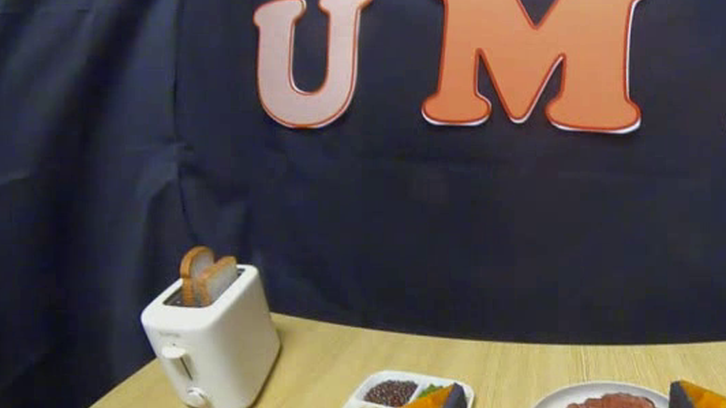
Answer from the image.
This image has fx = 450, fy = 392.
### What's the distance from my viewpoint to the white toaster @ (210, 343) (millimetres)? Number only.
540

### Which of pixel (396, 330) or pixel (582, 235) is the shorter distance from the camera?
pixel (582, 235)

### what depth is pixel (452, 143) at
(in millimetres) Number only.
789

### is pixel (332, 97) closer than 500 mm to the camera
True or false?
False.

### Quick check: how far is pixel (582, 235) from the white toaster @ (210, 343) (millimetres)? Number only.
631

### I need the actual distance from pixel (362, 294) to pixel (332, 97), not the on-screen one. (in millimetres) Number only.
475

